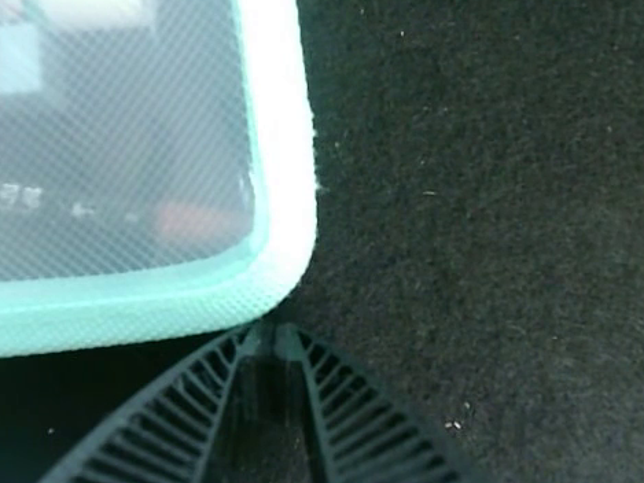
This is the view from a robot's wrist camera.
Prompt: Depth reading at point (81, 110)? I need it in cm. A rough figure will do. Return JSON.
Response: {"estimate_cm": 14}

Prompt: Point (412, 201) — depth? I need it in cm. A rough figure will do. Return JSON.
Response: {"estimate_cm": 15}

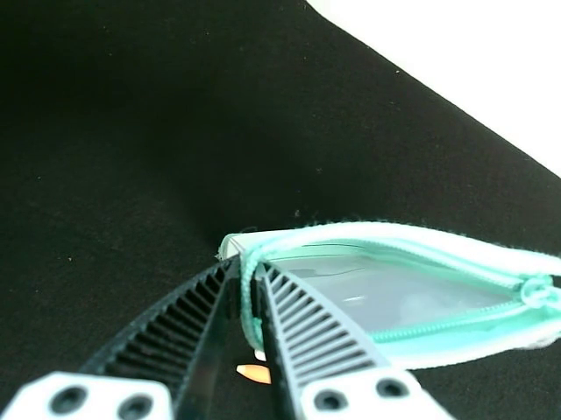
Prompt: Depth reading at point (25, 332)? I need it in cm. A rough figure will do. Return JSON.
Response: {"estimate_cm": 24}

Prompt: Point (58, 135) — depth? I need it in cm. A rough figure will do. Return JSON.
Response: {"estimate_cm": 25}

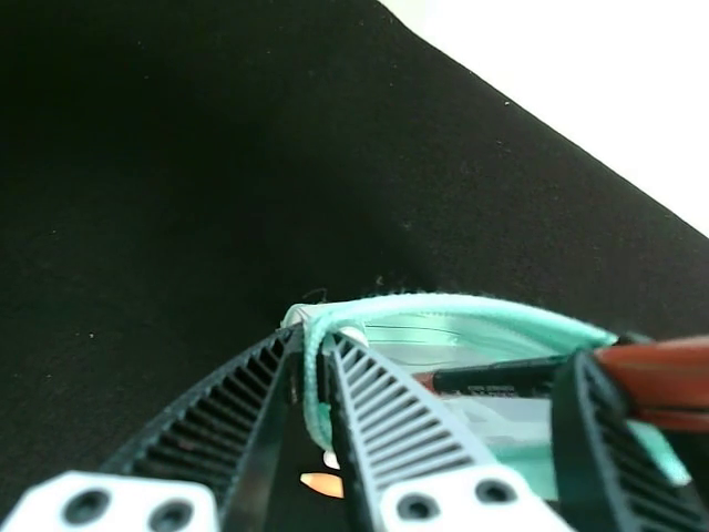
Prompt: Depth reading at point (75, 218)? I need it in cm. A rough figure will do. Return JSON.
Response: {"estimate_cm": 25}

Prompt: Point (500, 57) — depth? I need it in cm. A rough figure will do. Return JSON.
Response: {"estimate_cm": 31}

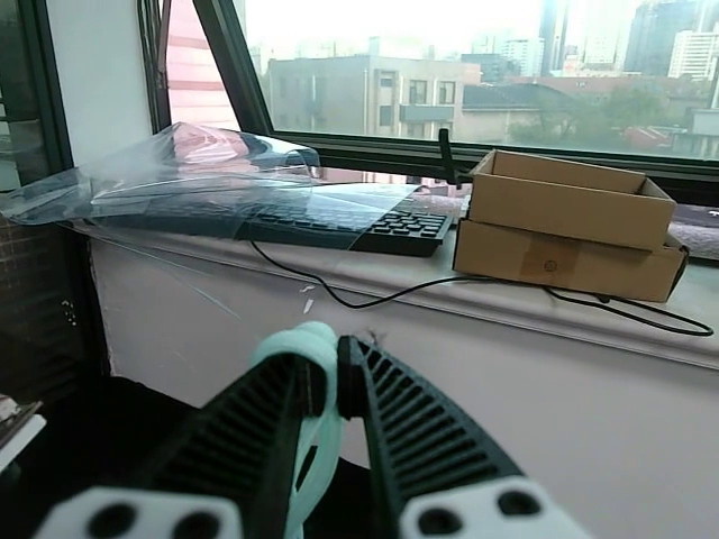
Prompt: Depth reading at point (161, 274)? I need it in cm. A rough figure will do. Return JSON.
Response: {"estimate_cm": 73}

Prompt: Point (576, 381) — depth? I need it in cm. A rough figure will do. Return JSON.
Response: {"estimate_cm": 49}

